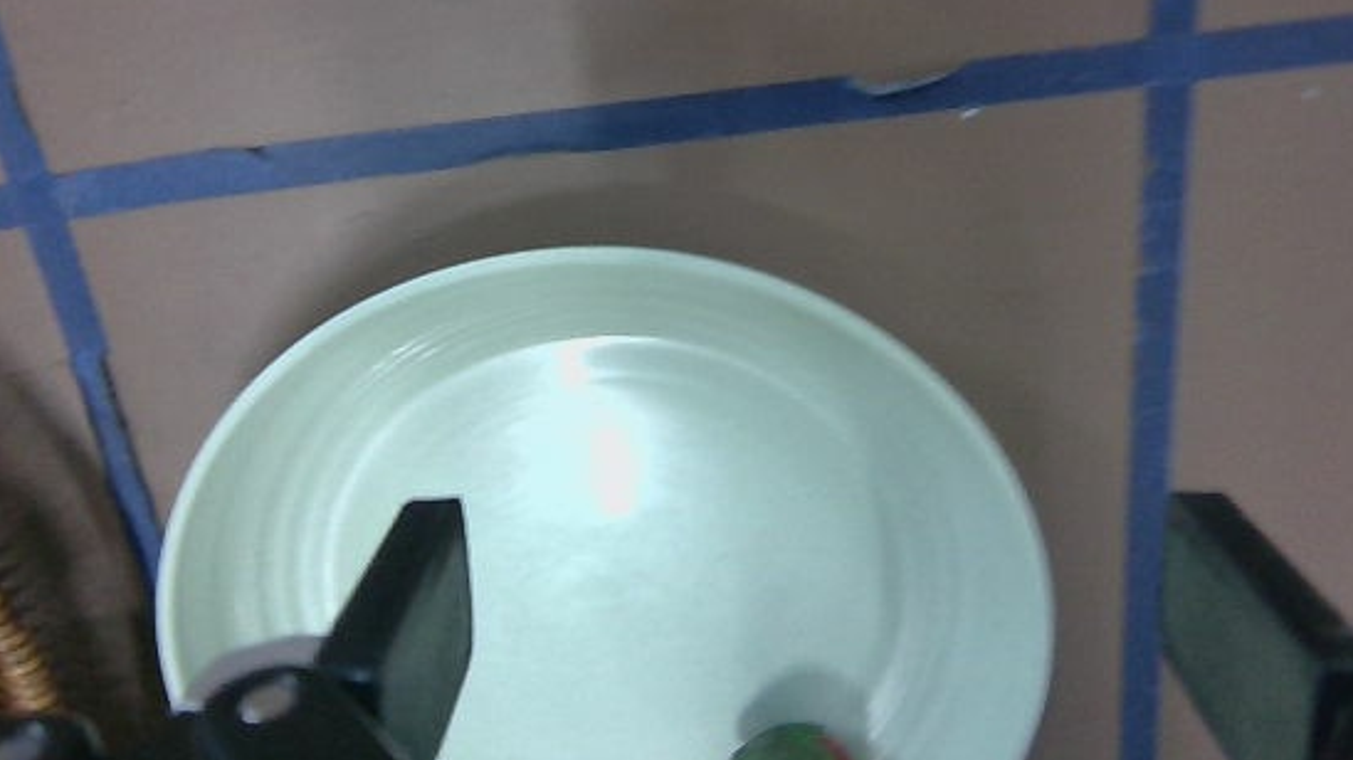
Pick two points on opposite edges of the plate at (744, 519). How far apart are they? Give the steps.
True size: about 18.3 cm
Opposite edges: (166, 542), (1040, 542)
Size in the image = 1040 - 166 = 874 px
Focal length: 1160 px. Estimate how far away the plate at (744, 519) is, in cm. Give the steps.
Depth = focal length * true size / size in the image = 1160 * 18.3 / 874 = 24.3 cm
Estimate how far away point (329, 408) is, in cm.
24.1
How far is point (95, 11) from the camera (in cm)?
22.9
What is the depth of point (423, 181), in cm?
24.1
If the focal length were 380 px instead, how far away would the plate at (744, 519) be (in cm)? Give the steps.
Depth = focal length * true size / size in the image = 380 * 18.3 / 874 = 8.0 cm
